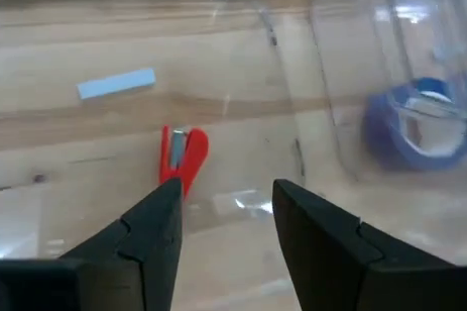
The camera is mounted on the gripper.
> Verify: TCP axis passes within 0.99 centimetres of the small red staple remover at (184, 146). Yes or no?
no
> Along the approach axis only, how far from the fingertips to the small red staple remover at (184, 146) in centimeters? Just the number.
8.8
